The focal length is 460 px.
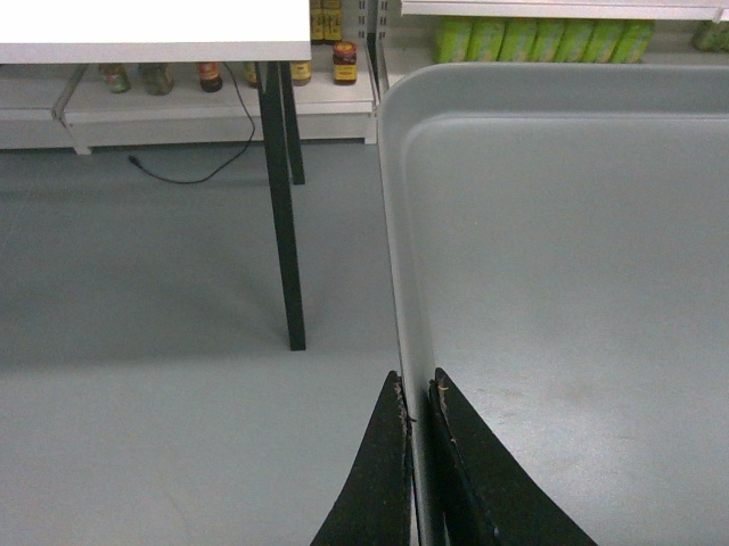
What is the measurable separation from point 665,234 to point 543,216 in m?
0.035

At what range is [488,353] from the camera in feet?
0.364

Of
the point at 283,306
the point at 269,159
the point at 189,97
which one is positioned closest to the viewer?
the point at 269,159

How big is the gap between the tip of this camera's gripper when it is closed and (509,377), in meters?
0.026

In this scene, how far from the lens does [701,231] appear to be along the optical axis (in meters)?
0.134

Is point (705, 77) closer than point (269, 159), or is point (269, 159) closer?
point (705, 77)

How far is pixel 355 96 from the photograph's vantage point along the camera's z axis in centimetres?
141.4

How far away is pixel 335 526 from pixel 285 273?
921 millimetres

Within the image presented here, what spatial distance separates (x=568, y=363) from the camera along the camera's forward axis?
11.4cm

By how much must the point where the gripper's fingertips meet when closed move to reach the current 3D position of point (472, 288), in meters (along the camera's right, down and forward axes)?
(0.019, -0.020, 0.025)

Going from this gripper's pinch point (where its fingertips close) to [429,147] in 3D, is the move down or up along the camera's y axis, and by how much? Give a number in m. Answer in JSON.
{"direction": "up", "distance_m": 0.065}

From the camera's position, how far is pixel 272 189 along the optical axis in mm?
855

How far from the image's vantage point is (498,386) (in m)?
0.106

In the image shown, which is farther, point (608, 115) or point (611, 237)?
point (608, 115)

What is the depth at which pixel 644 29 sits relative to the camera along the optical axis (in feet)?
4.819

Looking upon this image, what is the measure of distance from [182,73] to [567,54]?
4.166 feet

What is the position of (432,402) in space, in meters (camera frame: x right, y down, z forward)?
(0.012, 0.024, 0.089)

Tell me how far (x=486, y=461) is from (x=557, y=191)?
0.103 m

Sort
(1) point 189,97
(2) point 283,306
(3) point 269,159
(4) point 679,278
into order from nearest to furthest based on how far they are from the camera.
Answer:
(4) point 679,278
(3) point 269,159
(2) point 283,306
(1) point 189,97

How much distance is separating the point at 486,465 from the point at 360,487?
0.78 inches

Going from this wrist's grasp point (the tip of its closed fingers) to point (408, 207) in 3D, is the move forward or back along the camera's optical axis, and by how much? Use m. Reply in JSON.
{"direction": "forward", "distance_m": 0.034}

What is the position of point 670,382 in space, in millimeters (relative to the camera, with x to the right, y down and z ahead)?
(71, 25, 108)

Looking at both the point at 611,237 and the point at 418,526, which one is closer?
the point at 418,526

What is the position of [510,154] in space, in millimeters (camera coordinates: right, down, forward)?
(47, -43, 155)

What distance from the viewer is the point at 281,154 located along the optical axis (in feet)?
2.692

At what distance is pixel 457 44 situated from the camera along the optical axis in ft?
4.800

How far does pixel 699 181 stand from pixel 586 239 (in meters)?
0.055
